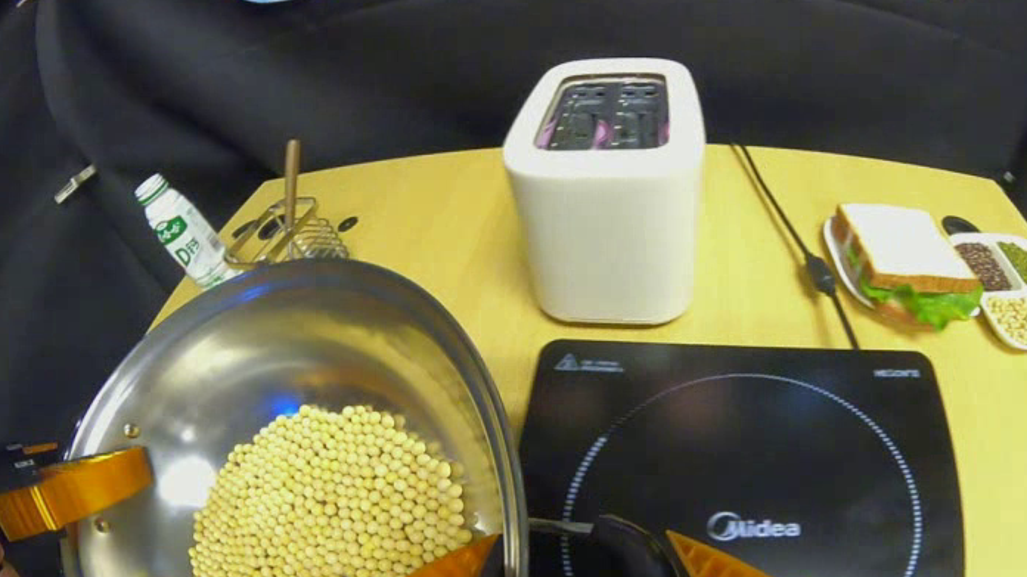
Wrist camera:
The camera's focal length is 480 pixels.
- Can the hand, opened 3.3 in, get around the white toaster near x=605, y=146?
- nope
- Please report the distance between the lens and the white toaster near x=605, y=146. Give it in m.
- In this image, the depth of the white toaster near x=605, y=146 is roughly 0.287 m.
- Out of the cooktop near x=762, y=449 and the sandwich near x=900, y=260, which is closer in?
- Of the cooktop near x=762, y=449 and the sandwich near x=900, y=260, the one in front from the camera's view is the cooktop.
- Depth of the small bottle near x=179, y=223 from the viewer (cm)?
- The estimated depth of the small bottle near x=179, y=223 from the camera is 37.1 cm.
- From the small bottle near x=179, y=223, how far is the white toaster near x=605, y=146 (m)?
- In the real scene, the small bottle near x=179, y=223 and the white toaster near x=605, y=146 are separated by 0.459 m, point to point.
